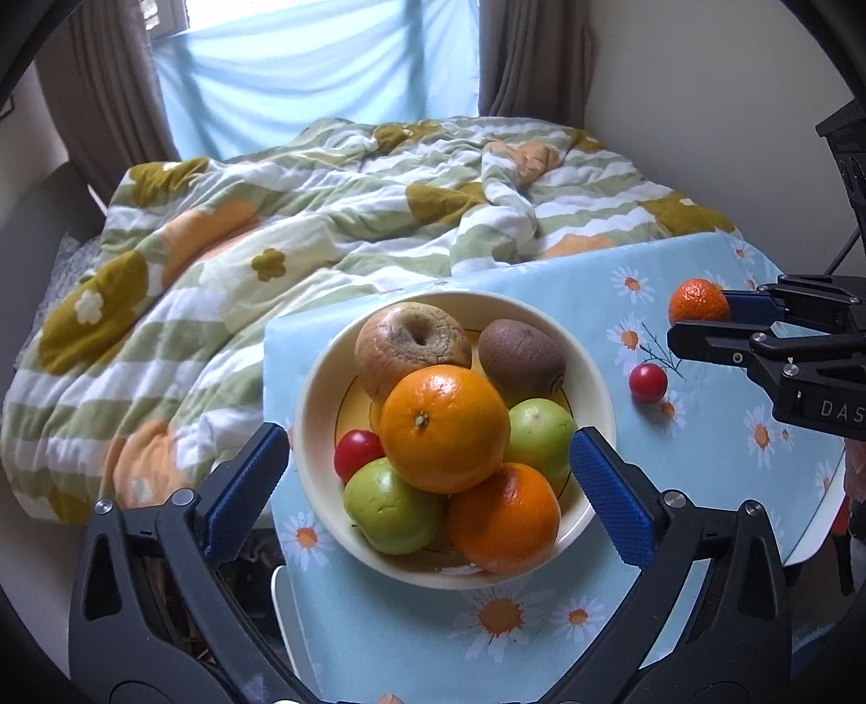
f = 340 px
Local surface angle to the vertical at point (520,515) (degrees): 84
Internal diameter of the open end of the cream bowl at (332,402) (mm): 189
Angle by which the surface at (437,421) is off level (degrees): 16
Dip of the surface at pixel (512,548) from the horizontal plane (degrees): 34
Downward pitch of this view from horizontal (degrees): 57
